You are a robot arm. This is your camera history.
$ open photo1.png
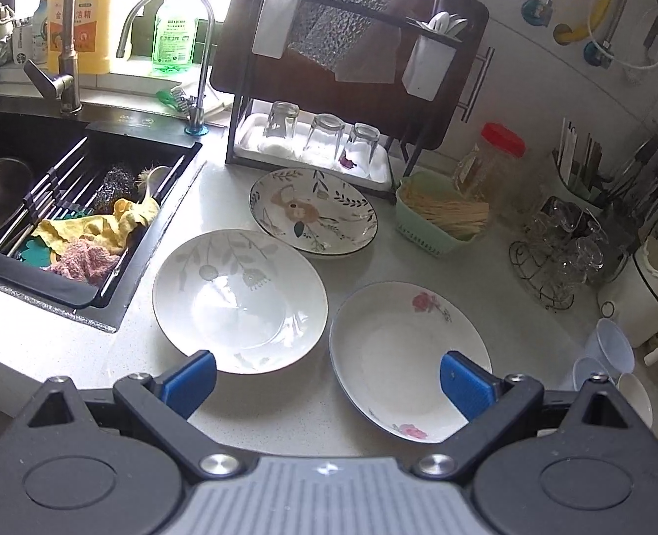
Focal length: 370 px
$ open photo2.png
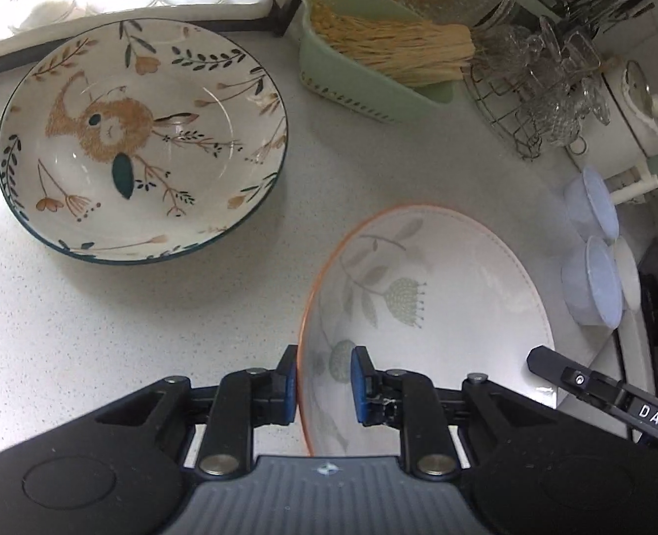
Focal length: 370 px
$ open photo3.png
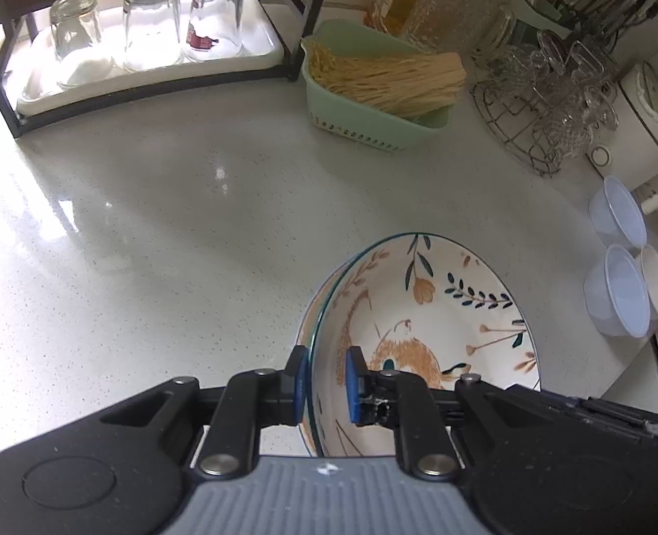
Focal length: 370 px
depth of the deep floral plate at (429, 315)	22.0cm
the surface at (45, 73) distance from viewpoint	25.0cm
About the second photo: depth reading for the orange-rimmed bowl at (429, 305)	21.6cm
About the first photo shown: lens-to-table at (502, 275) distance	59.0cm
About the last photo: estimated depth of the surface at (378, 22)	38.9cm
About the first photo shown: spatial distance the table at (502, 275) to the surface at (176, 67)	76.1cm
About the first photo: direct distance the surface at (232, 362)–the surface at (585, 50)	80.6cm
